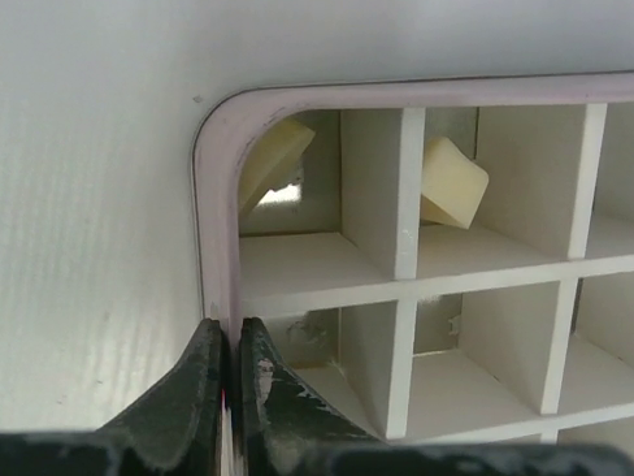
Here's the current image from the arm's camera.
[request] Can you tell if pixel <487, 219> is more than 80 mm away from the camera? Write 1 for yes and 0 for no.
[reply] 1
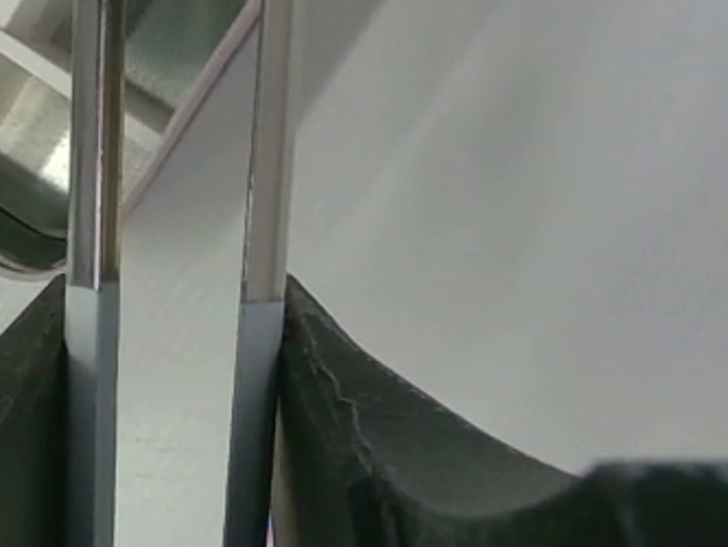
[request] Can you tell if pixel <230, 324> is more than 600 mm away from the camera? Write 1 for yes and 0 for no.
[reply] 0
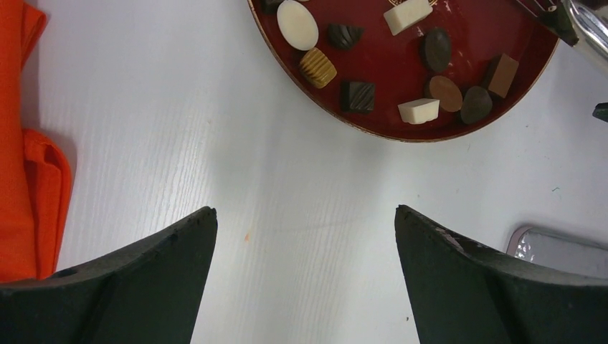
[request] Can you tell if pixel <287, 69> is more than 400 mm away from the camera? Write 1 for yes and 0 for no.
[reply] 0
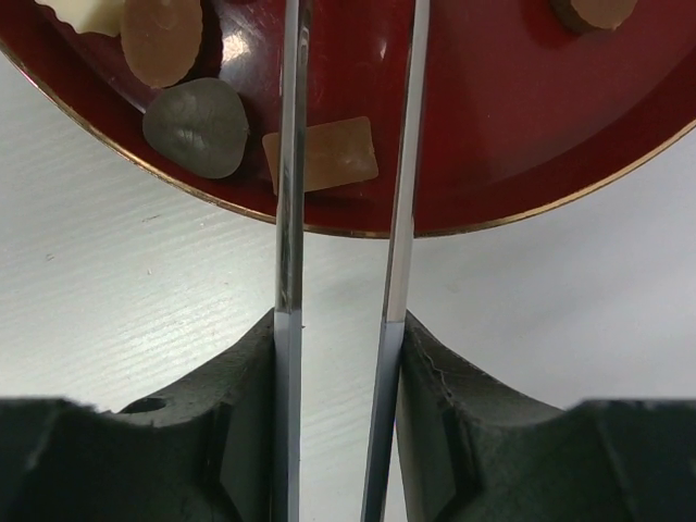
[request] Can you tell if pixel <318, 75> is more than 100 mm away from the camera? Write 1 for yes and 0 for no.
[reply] 1
